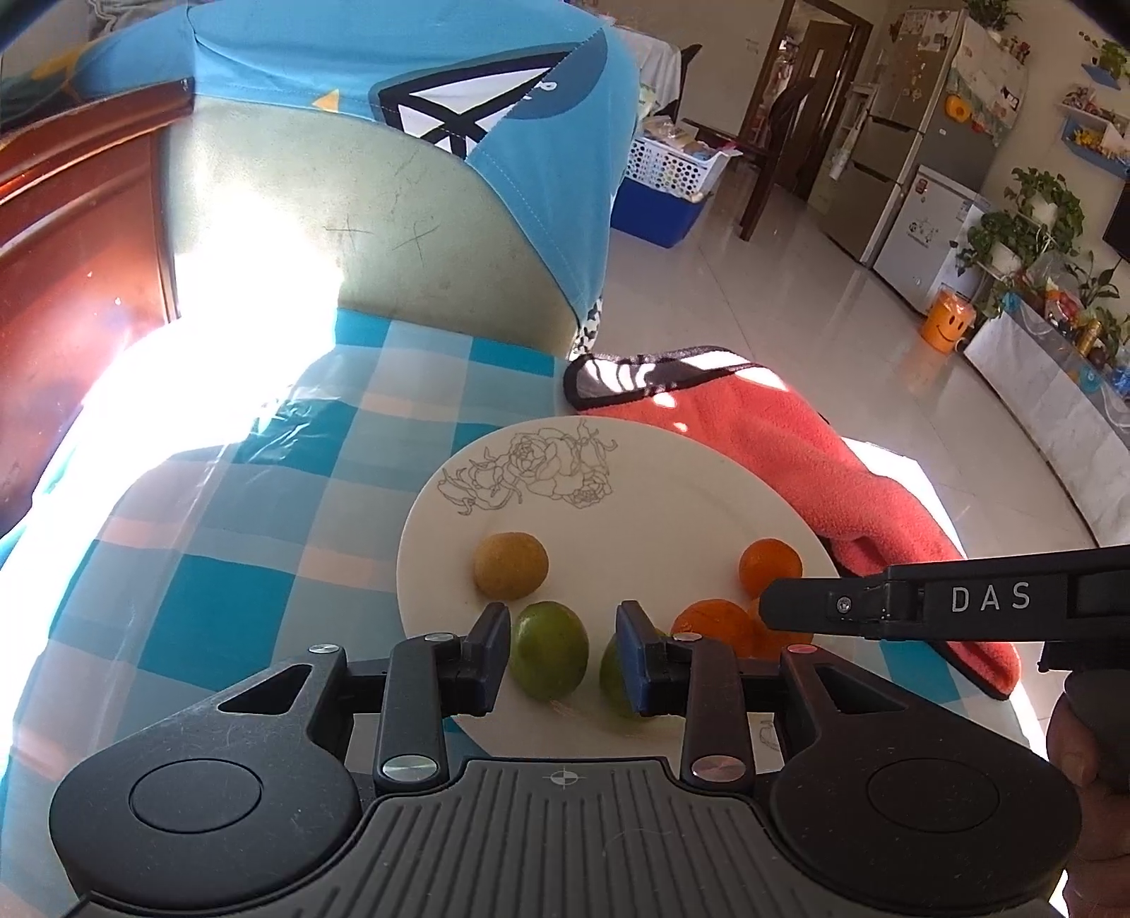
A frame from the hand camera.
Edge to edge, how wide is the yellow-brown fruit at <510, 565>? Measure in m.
I'd estimate 0.029 m.
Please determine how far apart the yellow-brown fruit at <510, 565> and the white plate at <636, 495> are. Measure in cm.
It comes to 9.6 cm.
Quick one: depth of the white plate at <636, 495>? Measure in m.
About 0.268 m from the camera.
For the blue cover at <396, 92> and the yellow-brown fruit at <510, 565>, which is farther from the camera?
The blue cover sits farther back.
